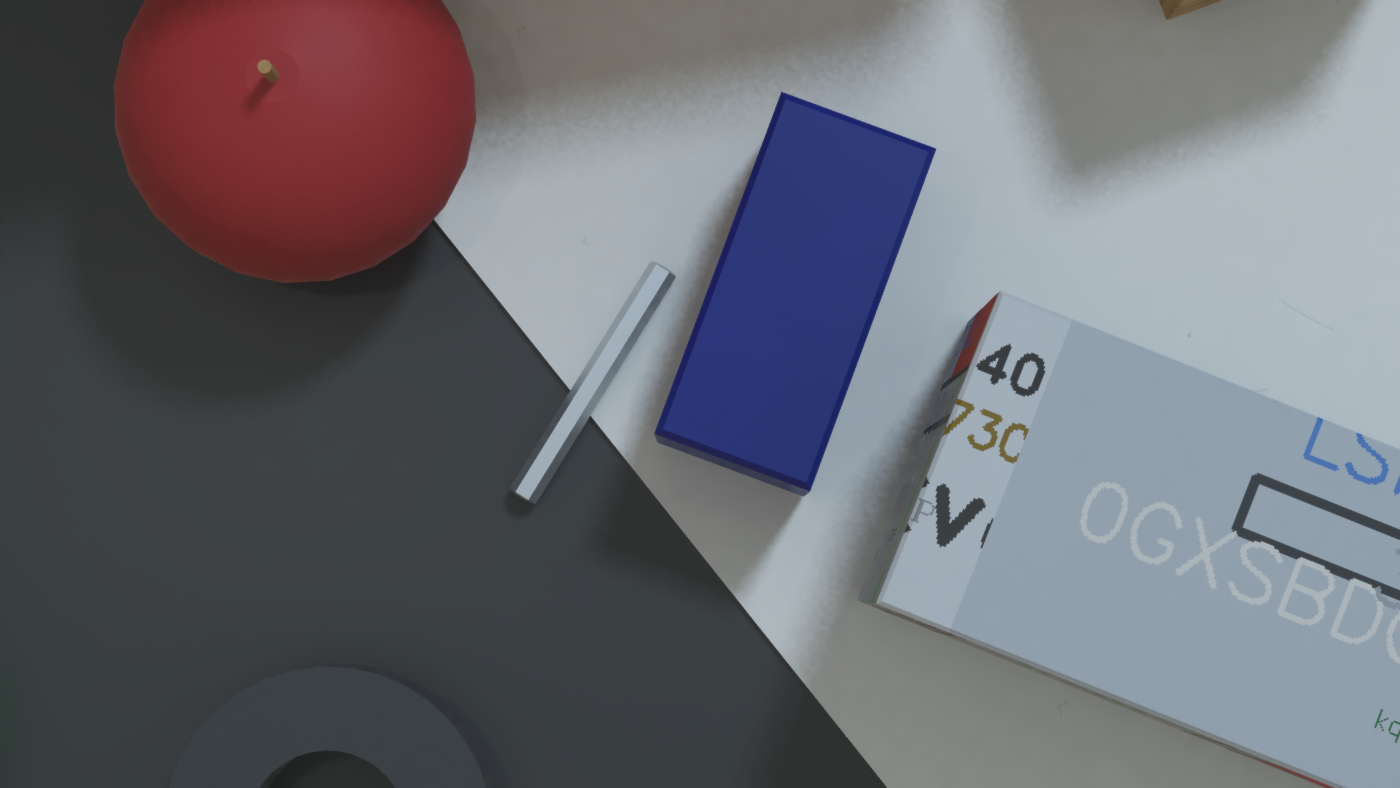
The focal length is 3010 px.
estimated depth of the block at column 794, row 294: 22.7 inches
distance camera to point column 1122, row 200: 24.4 inches
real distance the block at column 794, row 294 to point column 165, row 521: 5.6 inches
